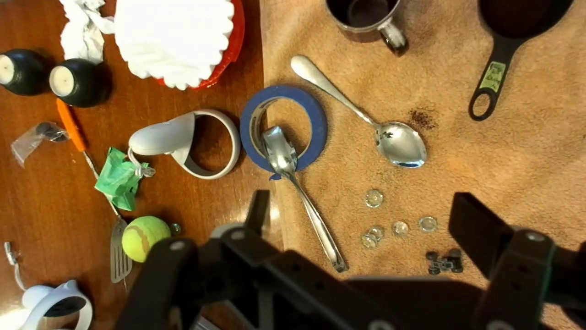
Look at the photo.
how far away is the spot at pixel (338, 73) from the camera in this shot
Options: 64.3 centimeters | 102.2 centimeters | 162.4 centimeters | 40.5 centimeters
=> 40.5 centimeters
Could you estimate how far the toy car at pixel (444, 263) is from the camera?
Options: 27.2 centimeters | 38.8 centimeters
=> 38.8 centimeters
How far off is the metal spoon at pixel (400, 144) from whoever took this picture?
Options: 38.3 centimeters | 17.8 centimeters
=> 38.3 centimeters
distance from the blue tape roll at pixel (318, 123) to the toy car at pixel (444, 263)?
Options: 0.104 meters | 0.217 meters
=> 0.217 meters
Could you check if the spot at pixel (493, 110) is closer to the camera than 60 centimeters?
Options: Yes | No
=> Yes
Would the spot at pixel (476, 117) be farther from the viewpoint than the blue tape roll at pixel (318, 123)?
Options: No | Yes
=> No
